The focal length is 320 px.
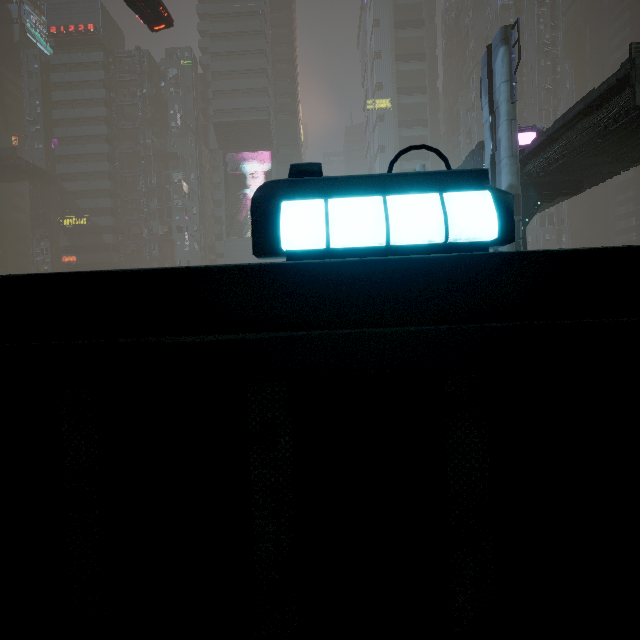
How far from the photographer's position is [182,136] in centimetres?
5581

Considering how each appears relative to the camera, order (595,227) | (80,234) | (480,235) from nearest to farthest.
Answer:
(480,235) < (80,234) < (595,227)

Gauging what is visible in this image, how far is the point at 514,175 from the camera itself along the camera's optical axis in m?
15.4

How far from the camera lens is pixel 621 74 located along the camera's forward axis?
1016 cm

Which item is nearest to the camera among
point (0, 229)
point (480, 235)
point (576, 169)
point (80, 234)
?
point (480, 235)

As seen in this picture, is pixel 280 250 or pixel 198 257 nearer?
pixel 280 250

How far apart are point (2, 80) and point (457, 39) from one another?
309ft

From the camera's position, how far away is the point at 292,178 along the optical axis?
1.63 meters

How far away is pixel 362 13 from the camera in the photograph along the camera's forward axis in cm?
7425

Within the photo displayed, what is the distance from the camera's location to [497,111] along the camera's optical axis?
16.0 m

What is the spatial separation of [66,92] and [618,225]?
104 metres

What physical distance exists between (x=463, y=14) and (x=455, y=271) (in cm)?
9418

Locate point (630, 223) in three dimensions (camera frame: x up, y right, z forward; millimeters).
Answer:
(18631, 59947, 61781)

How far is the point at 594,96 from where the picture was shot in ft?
36.7

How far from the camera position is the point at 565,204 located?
57000 mm

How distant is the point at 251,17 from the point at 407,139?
3191 cm

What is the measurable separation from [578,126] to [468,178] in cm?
1606

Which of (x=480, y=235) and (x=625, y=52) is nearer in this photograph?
(x=480, y=235)

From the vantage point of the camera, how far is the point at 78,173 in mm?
53625

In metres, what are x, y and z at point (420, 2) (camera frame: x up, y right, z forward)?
(58.17, 18.41, 58.62)

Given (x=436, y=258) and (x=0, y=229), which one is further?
(x=0, y=229)

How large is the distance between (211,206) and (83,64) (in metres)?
28.6

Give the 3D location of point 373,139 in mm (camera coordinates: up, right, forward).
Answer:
(37863, 11222, 67125)
